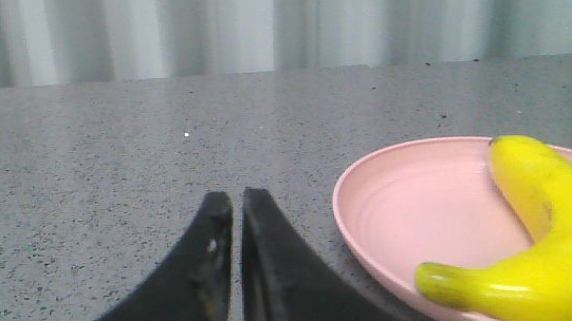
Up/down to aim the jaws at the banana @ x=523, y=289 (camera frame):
down
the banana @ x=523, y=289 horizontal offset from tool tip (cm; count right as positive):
12.5
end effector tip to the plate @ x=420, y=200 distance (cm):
28.5
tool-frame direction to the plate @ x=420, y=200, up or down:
down
